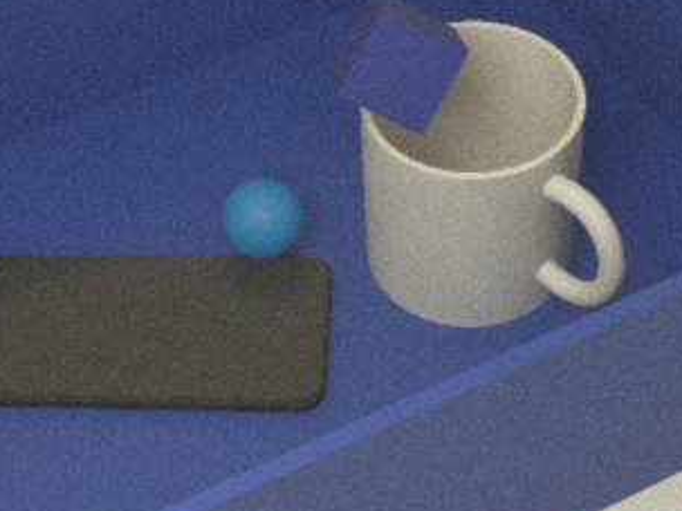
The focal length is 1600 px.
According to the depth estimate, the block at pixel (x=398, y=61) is 582 mm from the camera.
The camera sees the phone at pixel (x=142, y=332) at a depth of 649 mm.
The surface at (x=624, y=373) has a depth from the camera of 534 mm.
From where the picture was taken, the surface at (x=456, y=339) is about 651 mm away.
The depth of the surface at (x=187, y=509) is 469 mm.
